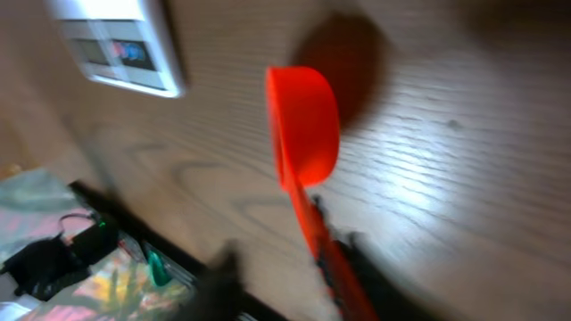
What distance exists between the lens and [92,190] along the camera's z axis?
60.9cm

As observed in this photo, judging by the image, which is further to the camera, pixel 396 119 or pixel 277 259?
pixel 277 259

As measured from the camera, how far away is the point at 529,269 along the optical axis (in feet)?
0.477

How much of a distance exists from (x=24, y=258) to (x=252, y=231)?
0.413 metres

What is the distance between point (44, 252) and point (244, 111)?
474mm

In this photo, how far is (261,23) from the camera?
16.9cm

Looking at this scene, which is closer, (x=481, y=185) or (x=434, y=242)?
(x=481, y=185)

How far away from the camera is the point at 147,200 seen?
43.1 centimetres

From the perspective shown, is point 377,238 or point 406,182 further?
point 377,238

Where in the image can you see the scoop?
[303,125]

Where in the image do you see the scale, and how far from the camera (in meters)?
(117, 45), 0.236 meters

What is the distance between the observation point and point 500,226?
14.4 centimetres

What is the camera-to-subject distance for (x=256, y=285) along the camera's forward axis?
1.154 feet

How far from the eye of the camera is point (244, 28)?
17.8cm

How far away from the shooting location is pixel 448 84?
0.127m

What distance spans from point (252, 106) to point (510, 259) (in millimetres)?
176

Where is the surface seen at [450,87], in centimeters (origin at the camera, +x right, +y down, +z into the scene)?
(7.4, -3.2, 12.8)

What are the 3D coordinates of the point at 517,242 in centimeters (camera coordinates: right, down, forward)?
(11.7, 4.2, 14.3)

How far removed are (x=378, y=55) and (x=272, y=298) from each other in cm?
30.2
